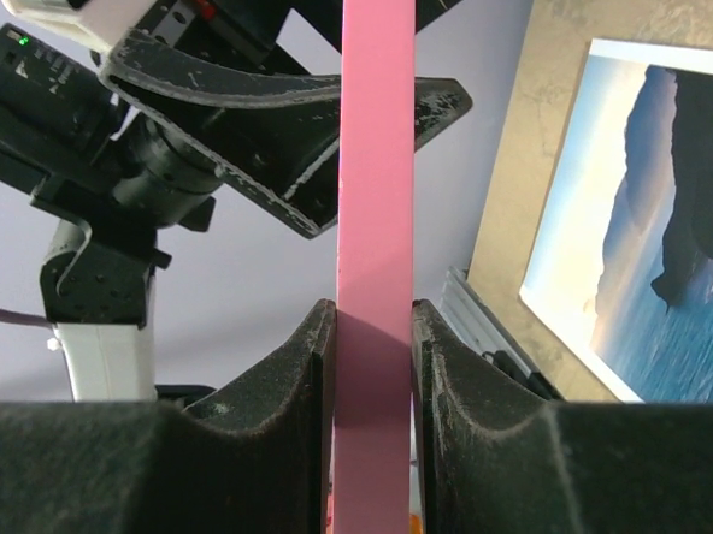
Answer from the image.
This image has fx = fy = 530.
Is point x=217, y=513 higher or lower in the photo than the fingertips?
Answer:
lower
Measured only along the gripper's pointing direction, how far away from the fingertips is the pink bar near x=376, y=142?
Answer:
2.3 centimetres
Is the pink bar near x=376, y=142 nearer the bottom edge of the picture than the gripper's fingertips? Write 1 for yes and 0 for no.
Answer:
0
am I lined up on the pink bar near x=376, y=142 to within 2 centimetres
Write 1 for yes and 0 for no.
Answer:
0
